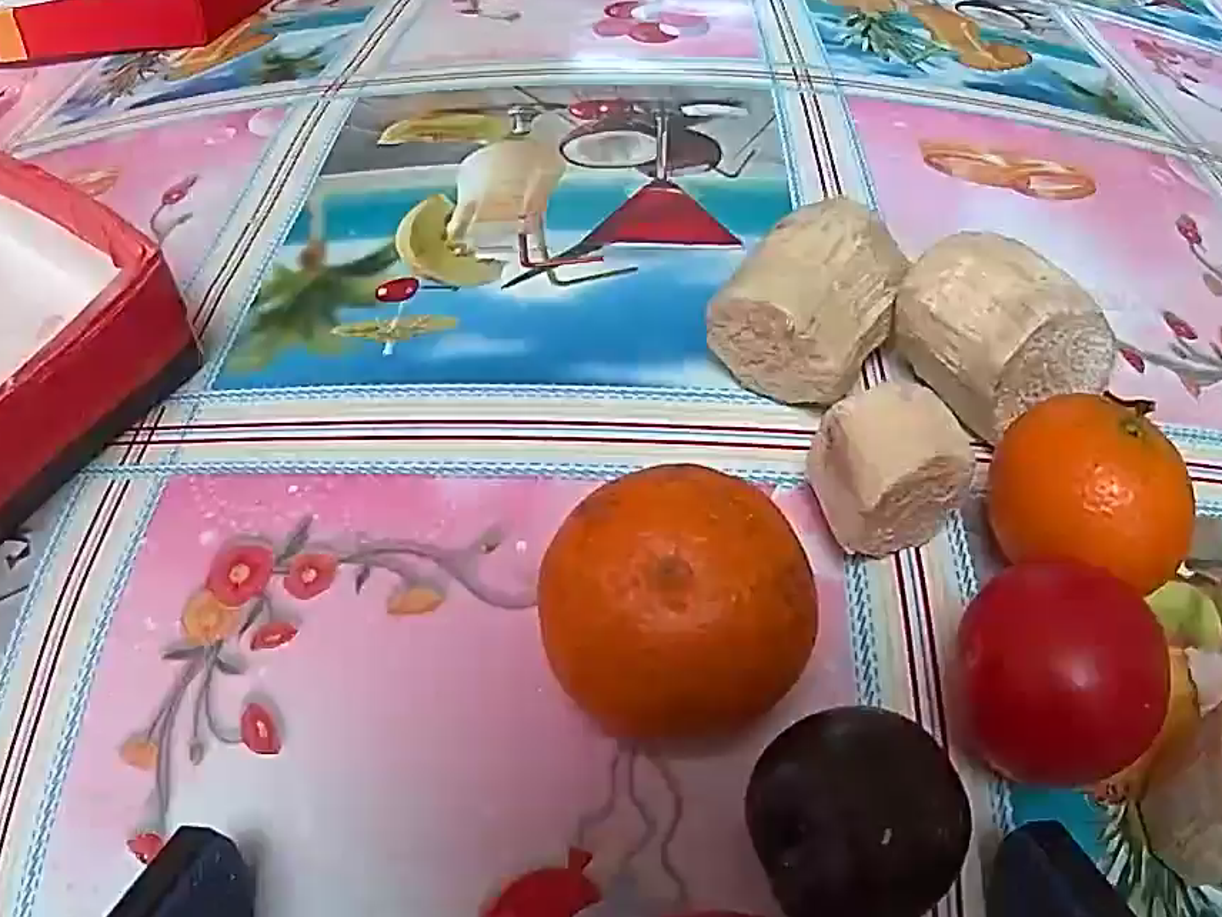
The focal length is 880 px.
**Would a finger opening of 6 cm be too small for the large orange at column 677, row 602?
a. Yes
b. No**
b. No

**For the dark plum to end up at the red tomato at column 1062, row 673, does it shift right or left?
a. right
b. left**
a. right

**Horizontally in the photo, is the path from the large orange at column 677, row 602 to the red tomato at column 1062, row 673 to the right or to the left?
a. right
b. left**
a. right

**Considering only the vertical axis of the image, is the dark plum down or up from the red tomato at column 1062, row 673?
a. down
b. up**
a. down

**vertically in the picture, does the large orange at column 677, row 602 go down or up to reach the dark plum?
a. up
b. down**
b. down

